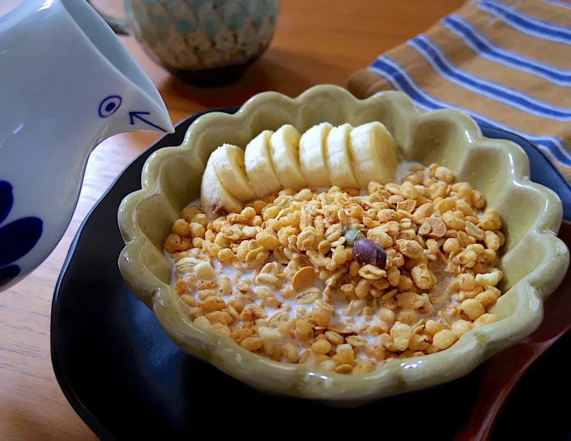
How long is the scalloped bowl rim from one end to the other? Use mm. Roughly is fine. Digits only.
135
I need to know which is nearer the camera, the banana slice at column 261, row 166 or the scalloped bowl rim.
scalloped bowl rim
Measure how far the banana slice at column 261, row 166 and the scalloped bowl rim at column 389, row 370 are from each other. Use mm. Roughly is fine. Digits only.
101
